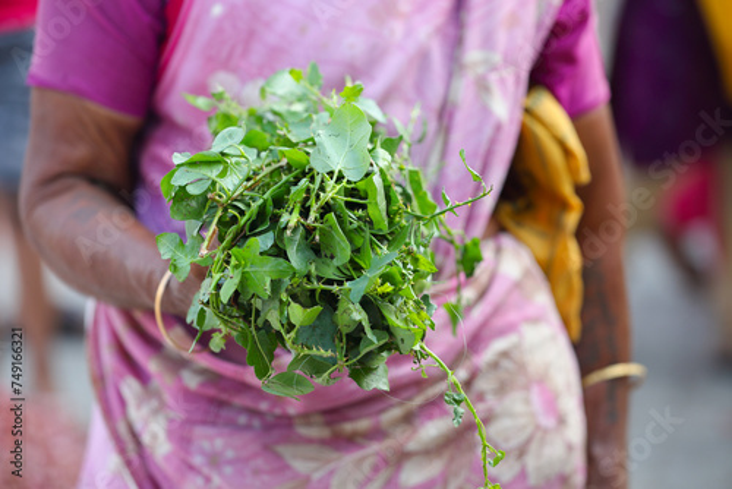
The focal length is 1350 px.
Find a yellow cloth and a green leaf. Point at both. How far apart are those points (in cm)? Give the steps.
Yellow cloth: pixel (549, 198), depth: about 145.6 cm
Green leaf: pixel (343, 144), depth: about 105.9 cm
Gap in the image plane: about 21.8 cm
Depth gap = 145.6 - 105.9 = 39.7 cm
Total distance = sqrt(gap in the image plane^2 + depth gap^2) = sqrt(21.8^2 + 39.7^2) = 45.3 cm
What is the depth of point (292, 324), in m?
1.049
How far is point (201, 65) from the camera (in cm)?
126.4
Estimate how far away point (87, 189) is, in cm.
129.3
